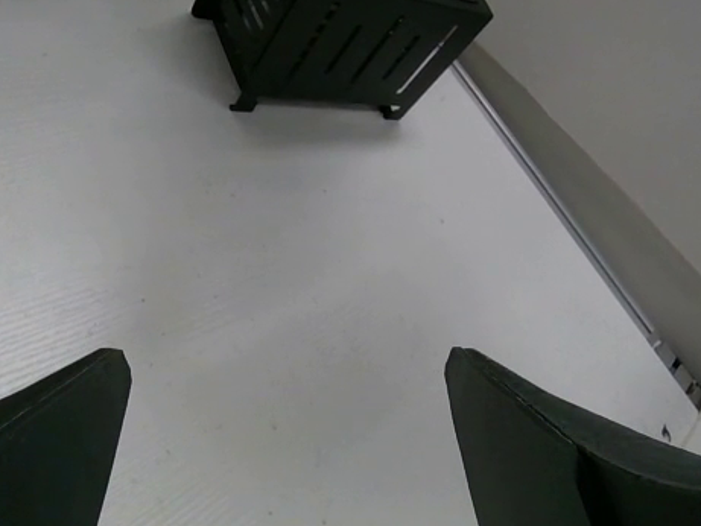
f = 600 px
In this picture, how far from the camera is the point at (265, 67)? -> Roughly 17.3 in from the viewpoint.
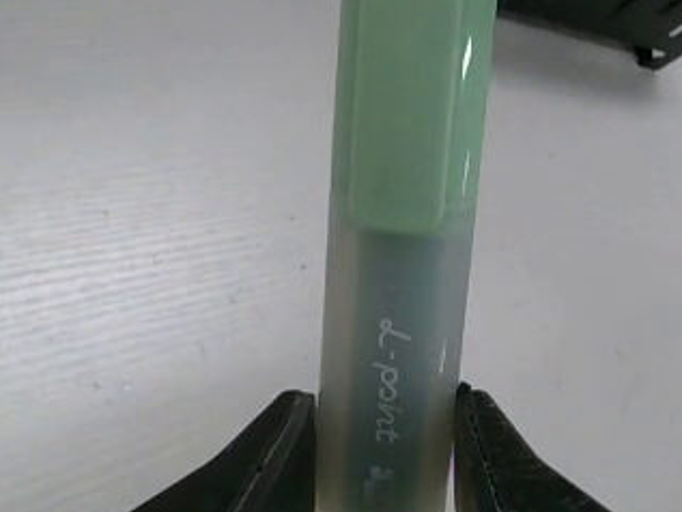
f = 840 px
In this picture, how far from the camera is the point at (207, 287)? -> Roughly 13.5 in from the viewpoint.
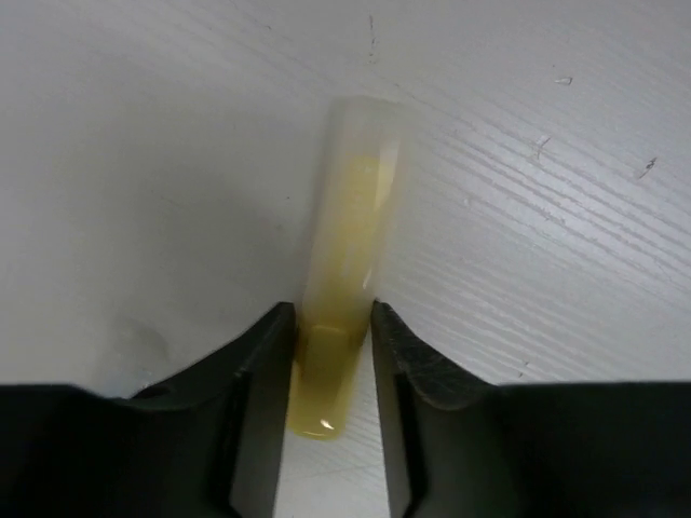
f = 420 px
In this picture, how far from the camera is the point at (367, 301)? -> Roughly 5.8 in from the viewpoint.
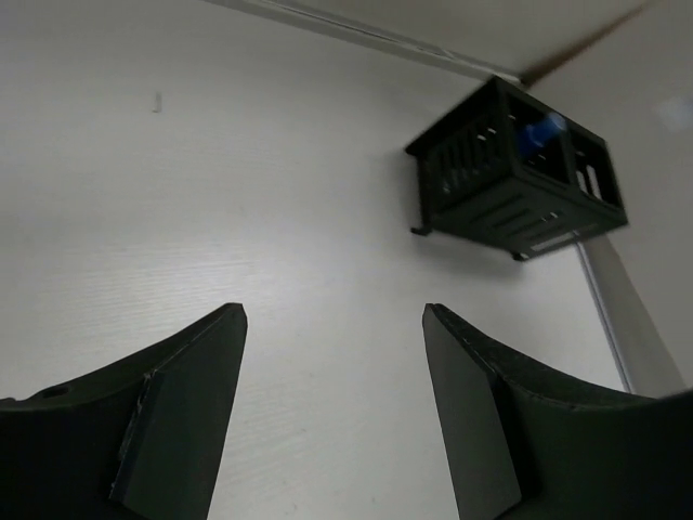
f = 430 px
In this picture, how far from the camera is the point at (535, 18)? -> Roughly 23.1 in from the viewpoint.
